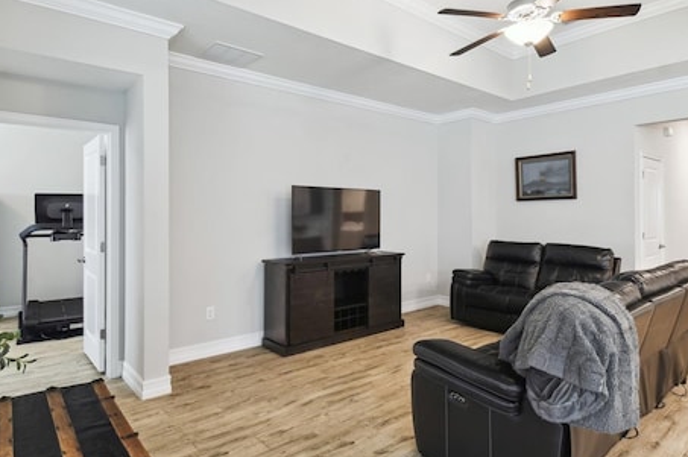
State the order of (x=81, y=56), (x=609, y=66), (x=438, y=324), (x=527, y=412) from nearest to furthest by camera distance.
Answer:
(x=527, y=412) → (x=81, y=56) → (x=609, y=66) → (x=438, y=324)

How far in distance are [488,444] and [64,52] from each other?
11.2 ft

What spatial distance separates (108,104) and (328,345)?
2.89m

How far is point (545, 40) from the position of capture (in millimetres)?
3152

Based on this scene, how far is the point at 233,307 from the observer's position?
176 inches

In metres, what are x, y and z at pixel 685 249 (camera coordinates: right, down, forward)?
(5.22, 0.32, 6.56)

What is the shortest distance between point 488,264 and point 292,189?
2663mm

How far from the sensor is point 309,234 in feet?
15.3

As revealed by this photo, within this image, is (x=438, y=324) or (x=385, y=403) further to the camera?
(x=438, y=324)

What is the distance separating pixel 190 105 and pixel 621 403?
12.8 ft

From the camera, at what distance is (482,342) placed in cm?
461

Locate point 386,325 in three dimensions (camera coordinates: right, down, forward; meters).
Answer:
(0.49, 1.08, 5.05)

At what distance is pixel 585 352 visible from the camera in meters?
1.77

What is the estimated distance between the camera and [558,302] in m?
1.91

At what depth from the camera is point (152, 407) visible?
10.8ft

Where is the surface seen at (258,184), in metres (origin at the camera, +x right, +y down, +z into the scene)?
(-0.84, -0.45, 4.62)

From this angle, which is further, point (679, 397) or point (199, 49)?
point (199, 49)

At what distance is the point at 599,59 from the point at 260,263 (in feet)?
13.4

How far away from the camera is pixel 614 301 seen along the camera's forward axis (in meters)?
1.98

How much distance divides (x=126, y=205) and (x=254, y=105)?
1.56 metres

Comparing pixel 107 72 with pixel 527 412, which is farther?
pixel 107 72

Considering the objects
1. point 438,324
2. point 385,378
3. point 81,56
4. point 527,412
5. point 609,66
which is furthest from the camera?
point 438,324

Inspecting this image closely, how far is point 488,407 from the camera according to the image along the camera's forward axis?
2.10m
